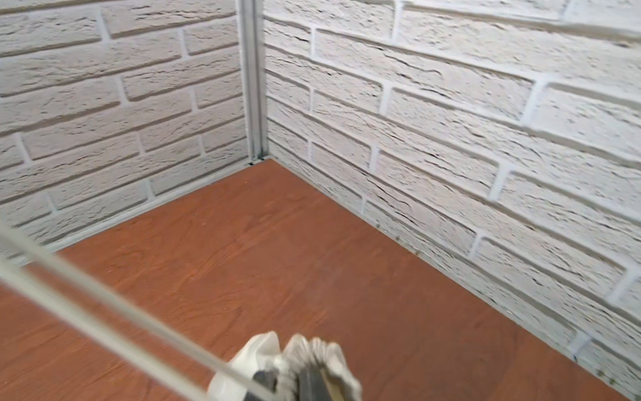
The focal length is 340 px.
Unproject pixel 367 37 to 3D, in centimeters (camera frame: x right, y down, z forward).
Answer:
(6.3, -21.3, 48.0)

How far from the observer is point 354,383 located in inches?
3.79

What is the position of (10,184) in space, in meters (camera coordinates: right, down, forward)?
(-0.465, -0.023, 0.463)

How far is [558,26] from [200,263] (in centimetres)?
48.5

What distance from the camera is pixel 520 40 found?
0.36 m

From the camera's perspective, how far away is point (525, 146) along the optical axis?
1.285ft

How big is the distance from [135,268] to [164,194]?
22.4 cm

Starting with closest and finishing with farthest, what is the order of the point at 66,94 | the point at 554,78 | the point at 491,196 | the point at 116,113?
the point at 554,78, the point at 491,196, the point at 66,94, the point at 116,113

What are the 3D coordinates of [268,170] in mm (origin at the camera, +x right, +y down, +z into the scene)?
(-110, -59, 688)

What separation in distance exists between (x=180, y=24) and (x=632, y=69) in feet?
1.90

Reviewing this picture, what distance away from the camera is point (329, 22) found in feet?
1.69

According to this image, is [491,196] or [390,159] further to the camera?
[390,159]

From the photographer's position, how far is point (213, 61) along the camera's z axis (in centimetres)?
61.6

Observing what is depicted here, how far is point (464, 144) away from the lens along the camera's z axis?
0.44 meters

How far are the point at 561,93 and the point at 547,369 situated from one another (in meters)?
0.27

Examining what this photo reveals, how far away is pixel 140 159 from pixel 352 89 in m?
0.39

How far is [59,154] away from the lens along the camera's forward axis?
0.49 m

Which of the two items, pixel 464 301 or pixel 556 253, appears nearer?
pixel 556 253

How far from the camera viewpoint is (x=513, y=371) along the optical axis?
0.39m

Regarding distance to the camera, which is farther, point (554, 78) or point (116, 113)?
point (116, 113)

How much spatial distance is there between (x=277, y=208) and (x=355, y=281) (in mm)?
195

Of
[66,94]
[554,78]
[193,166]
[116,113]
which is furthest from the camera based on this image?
[193,166]

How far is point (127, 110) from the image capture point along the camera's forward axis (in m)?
0.54
